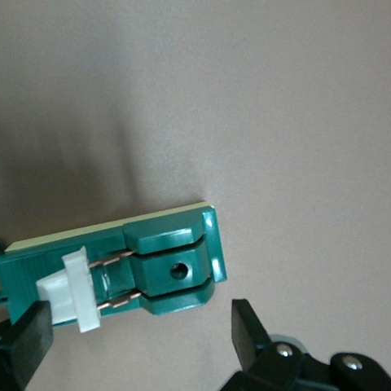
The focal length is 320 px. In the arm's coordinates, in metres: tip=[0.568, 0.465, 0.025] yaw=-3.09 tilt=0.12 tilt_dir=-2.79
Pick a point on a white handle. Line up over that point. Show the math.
White handle: pixel (69, 292)
Spot straight below the gripper: (140, 310)
Error right in the image ≈ -0.033 m
Error up in the image ≈ 0.017 m
Image right, in the arm's axes = (cos(yaw), sin(yaw)) = (cos(-3.09), sin(-3.09)) = (-0.999, -0.052)
Image up, in the arm's axes = (-sin(yaw), cos(yaw)) = (0.052, -0.999)
Move = error right · image right + error up · image up = -0.033 · (-0.999, -0.052) + 0.017 · (0.052, -0.999) = (0.034, -0.015) m
Target = tip + move = (0.568, 0.465) + (0.034, -0.015) = (0.602, 0.450) m
Distance to move = √(0.034² + (-0.015)²) = 0.037 m
Lined up to begin with (within 0.02 m)? 0.037 ≥ 0.02, so no
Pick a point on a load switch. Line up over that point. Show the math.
Load switch: pixel (110, 260)
Spot straight below the gripper: (140, 310)
Error right in the image ≈ -0.015 m
Error up in the image ≈ 0.029 m
Image right, in the arm's axes = (cos(yaw), sin(yaw)) = (cos(-3.09), sin(-3.09)) = (-0.999, -0.052)
Image up, in the arm's axes = (-sin(yaw), cos(yaw)) = (0.052, -0.999)
Move = error right · image right + error up · image up = -0.015 · (-0.999, -0.052) + 0.029 · (0.052, -0.999) = (0.016, -0.028) m
Target = tip + move = (0.568, 0.465) + (0.016, -0.028) = (0.584, 0.437) m
Distance to move = √(0.016² + (-0.028)²) = 0.032 m
Lined up to begin with (within 0.02 m)? 0.032 ≥ 0.02, so no
